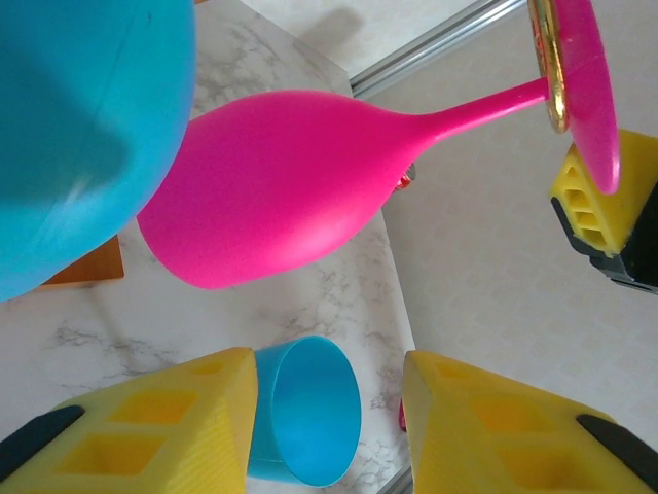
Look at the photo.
What's the distance from my viewpoint to point <194, 308>? Tell me briefly.

The distance from the camera to point <194, 308> is 15.0 in.

Tell me the distance from the viewpoint to point <59, 456>. Tell me briefly.

In camera coordinates, point <59, 456> has a depth of 2.1 in.

What depth would a depth sensor at the camera report for point <56, 98>? Use a full sentence.

The distance from the camera to point <56, 98> comes out to 2.5 in.

